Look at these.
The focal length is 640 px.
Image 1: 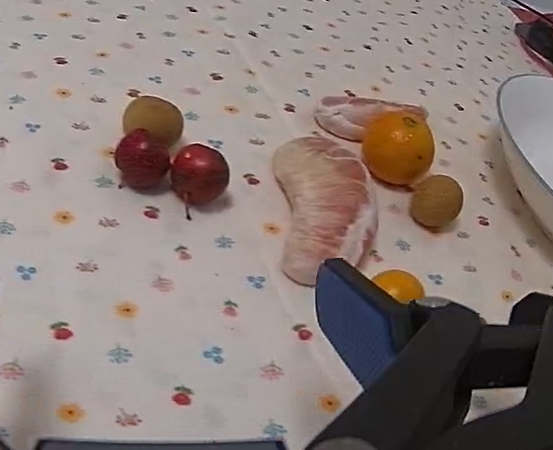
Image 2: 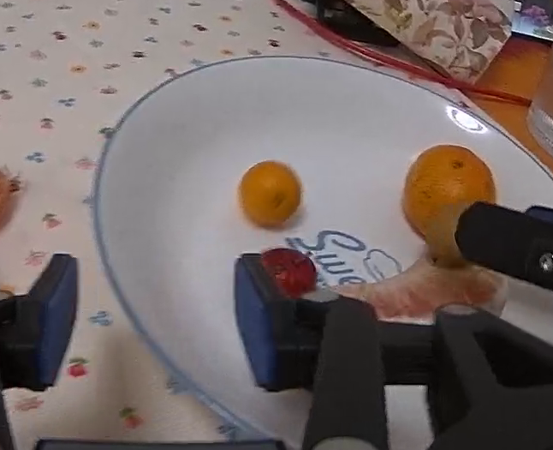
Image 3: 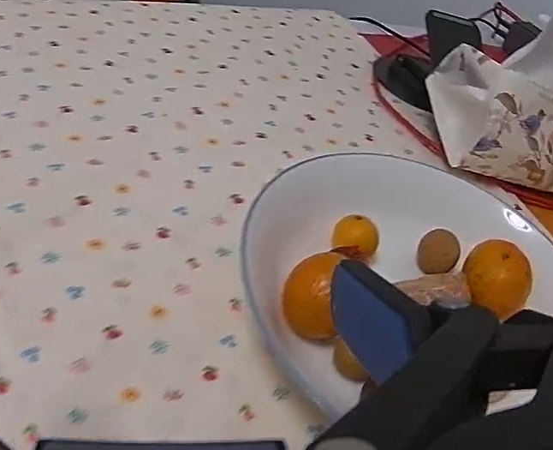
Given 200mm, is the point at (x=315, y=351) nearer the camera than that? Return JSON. {"value": false}
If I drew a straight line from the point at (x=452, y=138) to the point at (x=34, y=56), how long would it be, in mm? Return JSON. {"value_mm": 310}
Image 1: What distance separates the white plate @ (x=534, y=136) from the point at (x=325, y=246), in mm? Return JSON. {"value_mm": 220}
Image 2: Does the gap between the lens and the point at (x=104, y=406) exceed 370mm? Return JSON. {"value": false}
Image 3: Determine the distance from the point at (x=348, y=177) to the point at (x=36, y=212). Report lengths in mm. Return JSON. {"value_mm": 173}
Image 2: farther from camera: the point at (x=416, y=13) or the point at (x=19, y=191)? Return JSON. {"value": "point at (x=416, y=13)"}
